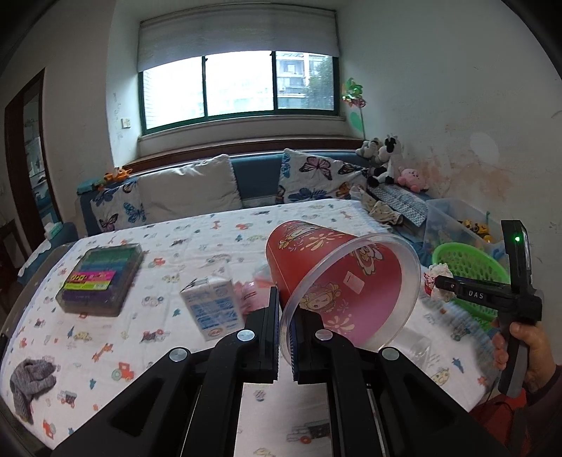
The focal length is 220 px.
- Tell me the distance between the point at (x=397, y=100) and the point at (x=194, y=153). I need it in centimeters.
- Approximately 156 cm
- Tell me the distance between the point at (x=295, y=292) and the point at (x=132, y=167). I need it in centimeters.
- Approximately 184 cm
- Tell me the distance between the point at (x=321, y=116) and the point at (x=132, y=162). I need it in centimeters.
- Approximately 179 cm
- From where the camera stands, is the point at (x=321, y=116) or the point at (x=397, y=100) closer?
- The point at (x=397, y=100)
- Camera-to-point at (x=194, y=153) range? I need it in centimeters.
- Approximately 146 cm
